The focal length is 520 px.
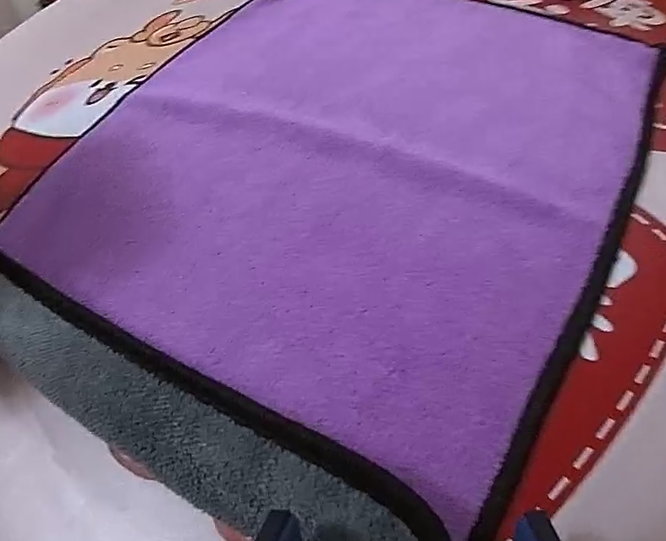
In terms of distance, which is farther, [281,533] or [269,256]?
[269,256]

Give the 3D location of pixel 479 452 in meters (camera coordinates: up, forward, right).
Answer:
(-0.055, 0.146, 0.044)

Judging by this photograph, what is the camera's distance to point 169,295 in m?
0.201

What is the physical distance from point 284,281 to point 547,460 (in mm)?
113

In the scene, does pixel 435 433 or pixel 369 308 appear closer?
pixel 435 433

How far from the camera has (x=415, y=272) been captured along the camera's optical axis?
0.189 meters

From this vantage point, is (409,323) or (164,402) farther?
(409,323)

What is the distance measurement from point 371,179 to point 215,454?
0.432 ft

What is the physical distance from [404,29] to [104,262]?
0.221 metres

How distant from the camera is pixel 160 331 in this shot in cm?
19.1

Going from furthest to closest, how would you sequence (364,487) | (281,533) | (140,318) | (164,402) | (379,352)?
(140,318)
(379,352)
(164,402)
(364,487)
(281,533)

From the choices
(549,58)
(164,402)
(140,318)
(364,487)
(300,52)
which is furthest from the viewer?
(300,52)

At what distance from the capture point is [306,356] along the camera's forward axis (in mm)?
175

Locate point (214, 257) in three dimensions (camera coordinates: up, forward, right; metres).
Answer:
(0.006, 0.208, -0.048)

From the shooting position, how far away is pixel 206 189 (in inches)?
9.21

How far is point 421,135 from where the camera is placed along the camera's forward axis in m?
0.236

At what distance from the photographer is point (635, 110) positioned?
237 mm

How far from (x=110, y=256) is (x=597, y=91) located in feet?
0.850

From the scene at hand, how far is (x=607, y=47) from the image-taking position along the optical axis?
10.82 inches

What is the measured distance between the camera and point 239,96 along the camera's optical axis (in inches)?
10.90

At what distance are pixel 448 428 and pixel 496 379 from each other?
0.92 inches

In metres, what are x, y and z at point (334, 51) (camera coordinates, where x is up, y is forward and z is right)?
(0.133, 0.293, -0.003)

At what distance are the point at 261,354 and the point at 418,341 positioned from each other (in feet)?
0.178
